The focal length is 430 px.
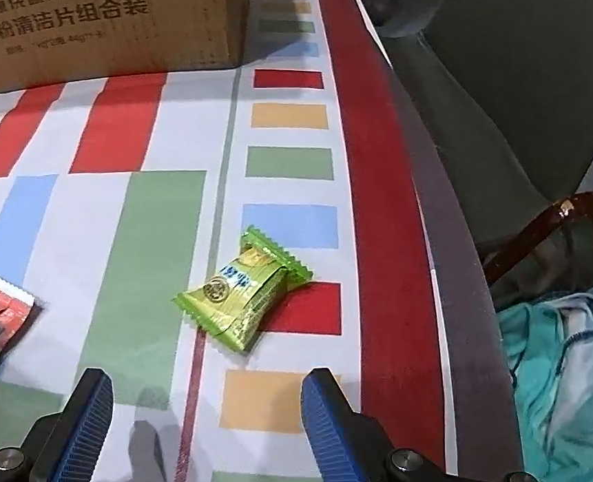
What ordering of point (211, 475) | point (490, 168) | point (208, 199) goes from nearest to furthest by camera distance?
point (211, 475), point (208, 199), point (490, 168)

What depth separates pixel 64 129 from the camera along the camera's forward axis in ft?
0.703

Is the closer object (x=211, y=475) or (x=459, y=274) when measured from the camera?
(x=211, y=475)

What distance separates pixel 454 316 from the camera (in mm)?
160

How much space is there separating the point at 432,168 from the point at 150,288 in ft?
0.474

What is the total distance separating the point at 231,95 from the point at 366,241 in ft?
0.390

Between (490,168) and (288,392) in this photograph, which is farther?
(490,168)

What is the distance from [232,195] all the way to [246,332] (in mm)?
70

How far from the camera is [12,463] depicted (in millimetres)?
61

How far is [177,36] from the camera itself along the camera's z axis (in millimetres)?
223

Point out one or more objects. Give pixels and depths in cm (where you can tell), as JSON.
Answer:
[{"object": "grey chair", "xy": [538, 16]}, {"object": "table", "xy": [98, 147], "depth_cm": 20.5}, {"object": "small green candy packet", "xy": [244, 297], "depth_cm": 14.5}]

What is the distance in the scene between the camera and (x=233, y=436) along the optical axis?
12.9cm

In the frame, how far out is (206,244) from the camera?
173mm

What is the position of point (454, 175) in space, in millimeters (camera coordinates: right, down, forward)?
(225, -91, 564)

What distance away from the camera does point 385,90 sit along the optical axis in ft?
0.789

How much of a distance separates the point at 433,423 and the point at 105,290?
0.136 m

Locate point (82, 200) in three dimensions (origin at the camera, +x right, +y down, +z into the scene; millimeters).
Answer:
(-101, -21, 184)

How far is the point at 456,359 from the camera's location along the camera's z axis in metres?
0.149
